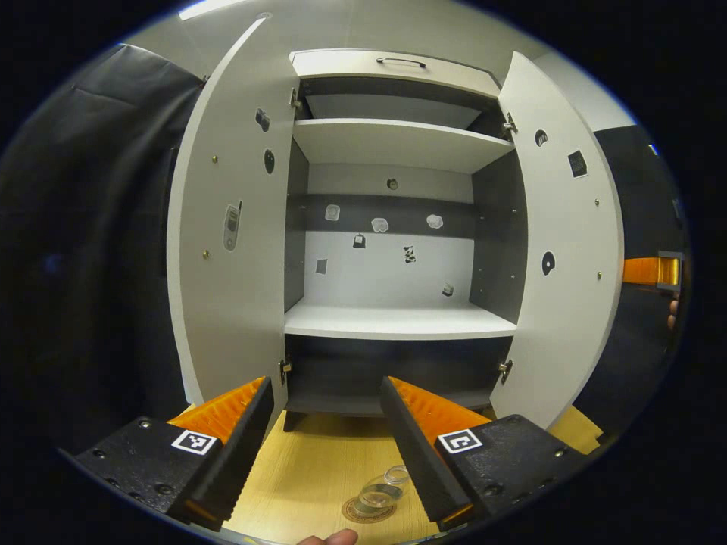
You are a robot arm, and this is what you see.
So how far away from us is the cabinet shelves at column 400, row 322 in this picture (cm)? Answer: 48.1 cm
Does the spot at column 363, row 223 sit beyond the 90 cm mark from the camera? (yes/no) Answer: No
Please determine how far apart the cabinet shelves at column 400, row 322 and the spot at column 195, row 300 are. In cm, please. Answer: 39.7 cm
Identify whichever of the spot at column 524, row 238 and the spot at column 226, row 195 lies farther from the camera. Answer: The spot at column 524, row 238
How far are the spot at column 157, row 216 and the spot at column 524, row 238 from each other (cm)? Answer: 92.0 cm
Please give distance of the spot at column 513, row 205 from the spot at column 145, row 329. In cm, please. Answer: 105.1 cm
